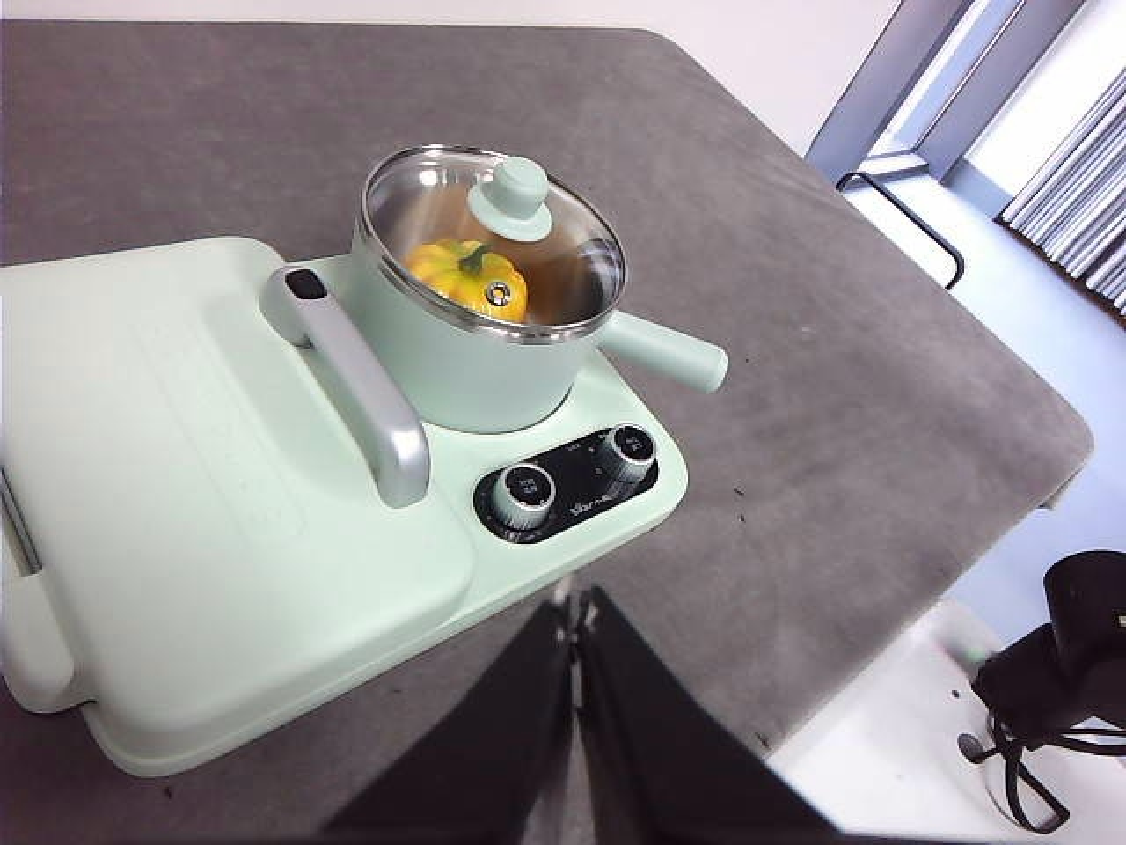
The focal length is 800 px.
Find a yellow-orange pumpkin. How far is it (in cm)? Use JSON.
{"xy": [470, 280], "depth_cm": 42.4}
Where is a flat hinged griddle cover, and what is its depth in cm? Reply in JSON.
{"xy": [178, 458], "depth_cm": 35.9}
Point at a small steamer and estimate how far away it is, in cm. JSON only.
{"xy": [477, 361], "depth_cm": 42.5}
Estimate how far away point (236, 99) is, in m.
0.684
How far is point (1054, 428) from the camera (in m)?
0.835
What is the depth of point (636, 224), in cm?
79.5
